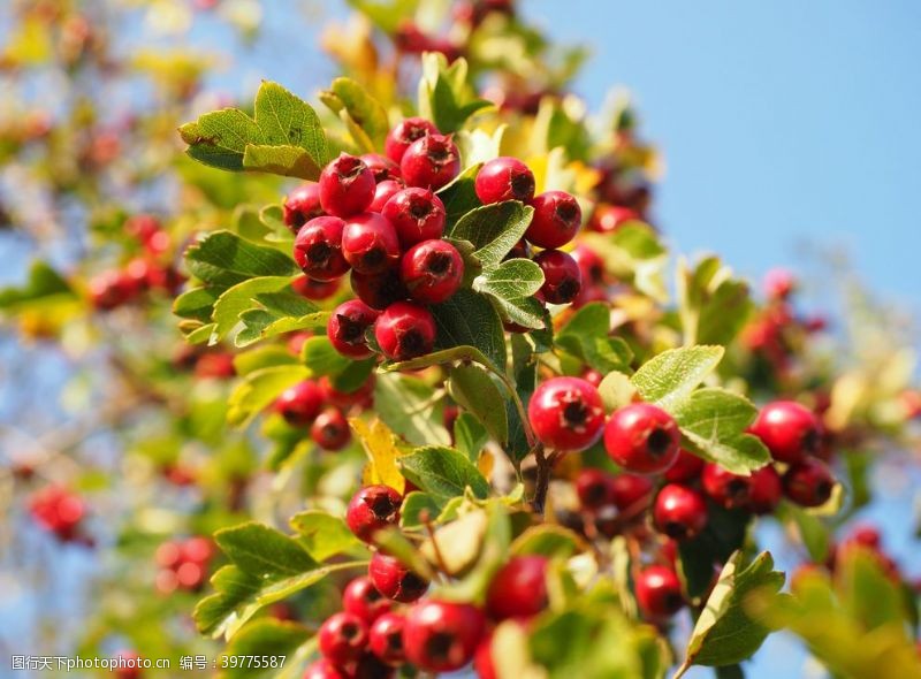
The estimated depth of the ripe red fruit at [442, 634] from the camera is 15 cm.
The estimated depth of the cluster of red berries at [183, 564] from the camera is 35 cm.
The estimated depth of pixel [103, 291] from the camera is 33 cm.
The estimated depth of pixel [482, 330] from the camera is 19 cm.
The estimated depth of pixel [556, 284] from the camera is 19 cm.
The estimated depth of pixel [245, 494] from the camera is 39 cm.
